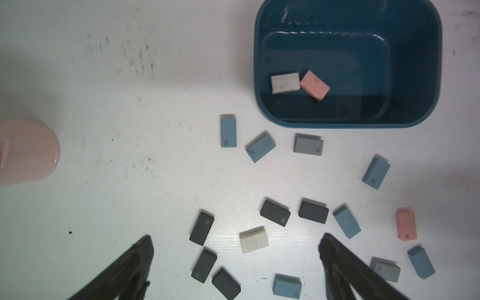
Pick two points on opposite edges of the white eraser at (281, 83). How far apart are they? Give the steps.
True size ≈ 4.5 cm
Edges: (271, 85), (299, 81)
Size in pixels = sqrt((299 - 271)^2 + (85 - 81)^2) = 28 px
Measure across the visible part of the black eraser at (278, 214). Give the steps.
True size ≈ 4.6 cm
Edges: (262, 206), (288, 219)
Size in pixels = sqrt((288 - 262)^2 + (219 - 206)^2) = 29 px
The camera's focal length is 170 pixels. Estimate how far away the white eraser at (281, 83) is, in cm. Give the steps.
Distance = focal length * true size / size in pixels = 170 * 4.5 / 28 = 27.3 cm
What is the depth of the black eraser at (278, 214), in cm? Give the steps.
Distance = focal length * true size / size in pixels = 170 * 4.6 / 29 = 27.0 cm
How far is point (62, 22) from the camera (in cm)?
26.6
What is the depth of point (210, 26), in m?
0.273
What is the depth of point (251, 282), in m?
0.287
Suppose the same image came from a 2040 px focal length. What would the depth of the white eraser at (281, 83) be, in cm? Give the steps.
Distance = focal length * true size / size in pixels = 2040 * 4.5 / 28 = 327.9 cm
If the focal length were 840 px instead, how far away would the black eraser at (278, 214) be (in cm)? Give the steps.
Distance = focal length * true size / size in pixels = 840 * 4.6 / 29 = 133.2 cm
